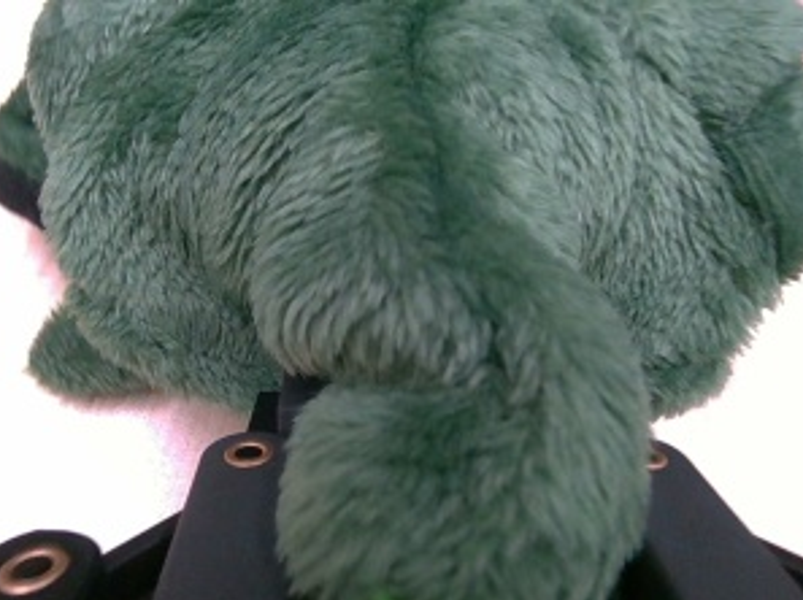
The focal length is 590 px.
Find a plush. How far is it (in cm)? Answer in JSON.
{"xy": [469, 206], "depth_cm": 7.6}
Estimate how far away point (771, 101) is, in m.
0.089
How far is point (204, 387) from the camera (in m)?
0.106
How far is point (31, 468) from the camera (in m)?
0.124
